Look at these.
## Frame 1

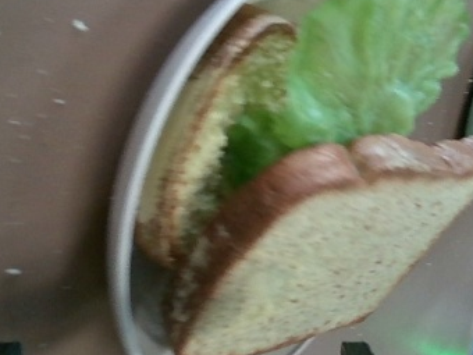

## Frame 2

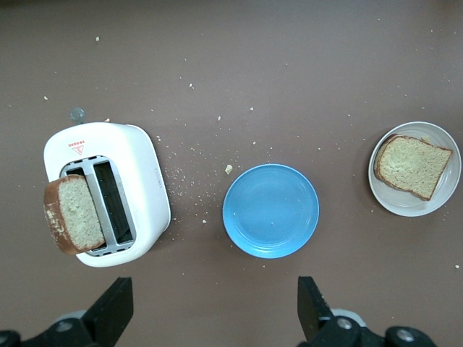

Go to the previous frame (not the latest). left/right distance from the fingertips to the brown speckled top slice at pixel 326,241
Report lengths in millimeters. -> Right 47 millimeters
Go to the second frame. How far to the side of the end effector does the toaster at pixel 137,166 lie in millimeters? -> Left 139 millimeters
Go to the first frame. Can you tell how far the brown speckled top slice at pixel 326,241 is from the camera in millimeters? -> 183 millimeters
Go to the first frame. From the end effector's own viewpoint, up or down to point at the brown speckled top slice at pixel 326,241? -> Up
